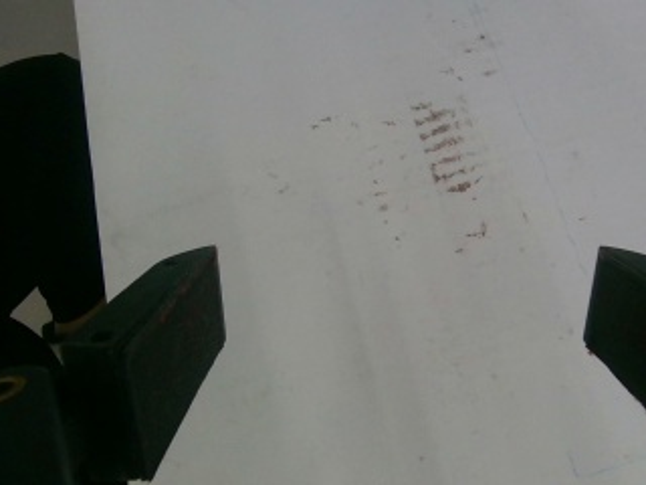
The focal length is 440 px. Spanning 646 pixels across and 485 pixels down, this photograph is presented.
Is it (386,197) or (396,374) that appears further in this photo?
(386,197)

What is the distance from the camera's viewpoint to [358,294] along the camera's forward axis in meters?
0.28

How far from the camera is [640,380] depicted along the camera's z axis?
0.08 m

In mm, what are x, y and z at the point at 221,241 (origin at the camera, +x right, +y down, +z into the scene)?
(-66, -1, 294)

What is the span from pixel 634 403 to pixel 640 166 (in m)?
0.16

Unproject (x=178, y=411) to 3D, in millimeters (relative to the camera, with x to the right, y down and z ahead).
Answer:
(-26, 30, 81)

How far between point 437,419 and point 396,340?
0.170 ft

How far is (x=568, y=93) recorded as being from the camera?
30.7 centimetres

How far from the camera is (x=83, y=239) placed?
49.0 centimetres

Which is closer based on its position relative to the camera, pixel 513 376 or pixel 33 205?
pixel 513 376

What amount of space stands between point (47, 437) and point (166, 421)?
23mm

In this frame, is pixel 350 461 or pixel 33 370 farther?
pixel 350 461

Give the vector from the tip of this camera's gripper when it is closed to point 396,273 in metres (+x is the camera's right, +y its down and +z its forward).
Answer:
(0.029, 0.014, 0.170)

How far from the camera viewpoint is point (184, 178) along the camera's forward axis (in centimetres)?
30.7

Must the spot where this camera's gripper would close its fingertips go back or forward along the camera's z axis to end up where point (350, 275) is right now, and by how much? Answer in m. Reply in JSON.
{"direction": "forward", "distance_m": 0.172}

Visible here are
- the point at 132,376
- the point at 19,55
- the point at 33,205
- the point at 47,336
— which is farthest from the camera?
the point at 19,55

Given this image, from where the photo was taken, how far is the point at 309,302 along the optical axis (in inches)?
11.02

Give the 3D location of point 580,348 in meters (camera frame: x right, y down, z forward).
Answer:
(0.162, 0.067, 0.262)

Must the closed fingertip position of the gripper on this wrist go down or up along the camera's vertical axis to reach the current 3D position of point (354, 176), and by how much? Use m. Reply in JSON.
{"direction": "up", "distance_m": 0.051}

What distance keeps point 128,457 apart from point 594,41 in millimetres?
392

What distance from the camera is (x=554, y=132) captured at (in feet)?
0.99

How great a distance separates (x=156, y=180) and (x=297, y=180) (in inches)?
3.76

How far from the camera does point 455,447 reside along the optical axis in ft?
0.83

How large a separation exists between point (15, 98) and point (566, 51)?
46.4cm

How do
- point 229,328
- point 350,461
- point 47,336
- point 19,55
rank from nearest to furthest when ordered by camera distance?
point 350,461
point 229,328
point 47,336
point 19,55

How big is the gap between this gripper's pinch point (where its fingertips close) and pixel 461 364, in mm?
181

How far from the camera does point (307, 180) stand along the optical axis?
0.988 ft
